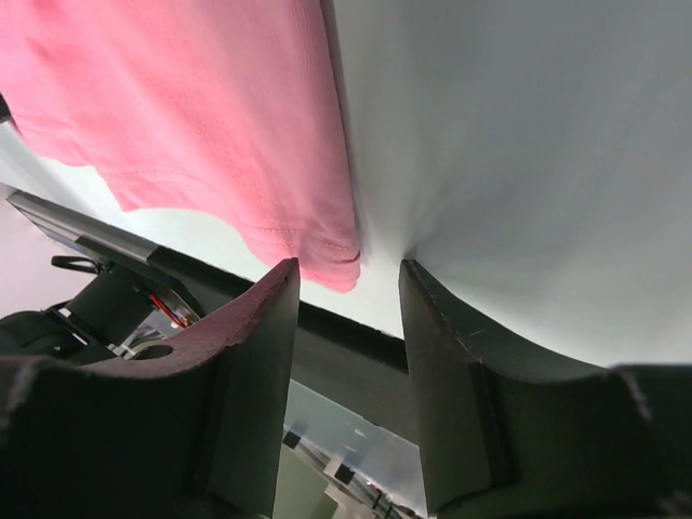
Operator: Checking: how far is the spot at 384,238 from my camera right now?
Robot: 16.1 centimeters.
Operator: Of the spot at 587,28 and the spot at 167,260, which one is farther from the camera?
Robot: The spot at 167,260.
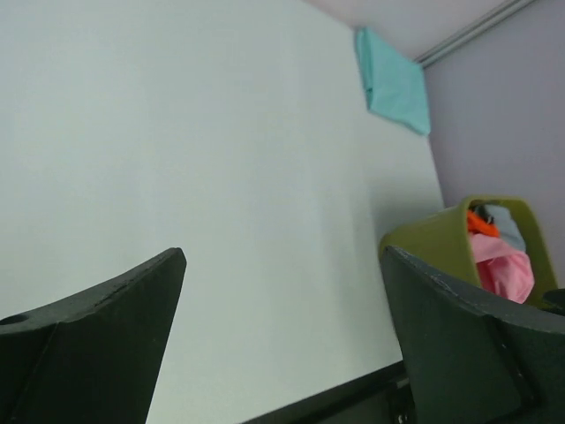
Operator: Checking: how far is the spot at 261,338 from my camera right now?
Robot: 42.3 centimeters.
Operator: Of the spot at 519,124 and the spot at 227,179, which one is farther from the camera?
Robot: The spot at 519,124.
